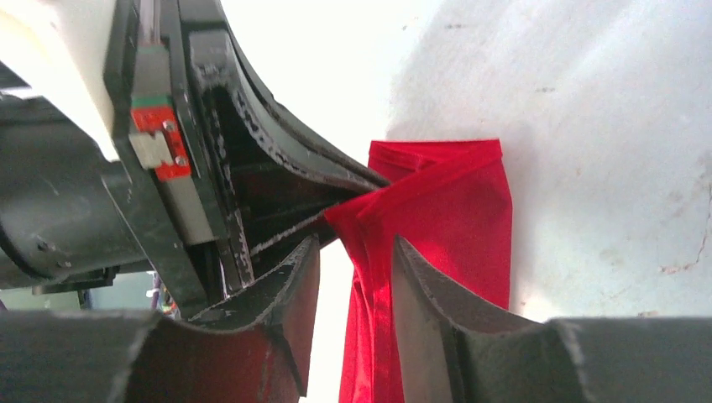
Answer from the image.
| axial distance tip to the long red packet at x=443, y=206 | 0.015 metres |
